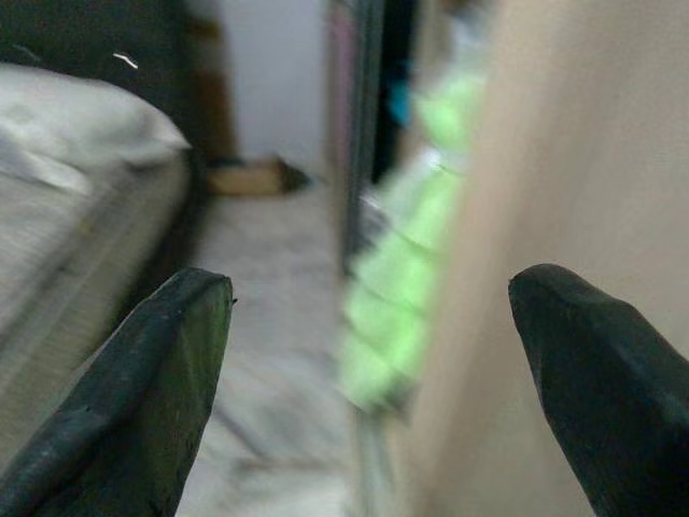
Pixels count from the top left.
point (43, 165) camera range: 872 millimetres
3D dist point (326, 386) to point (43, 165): 738 millimetres
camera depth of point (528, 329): 94 millimetres
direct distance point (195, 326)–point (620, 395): 68 millimetres
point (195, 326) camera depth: 75 millimetres
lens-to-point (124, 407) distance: 57 millimetres
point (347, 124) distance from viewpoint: 944 millimetres
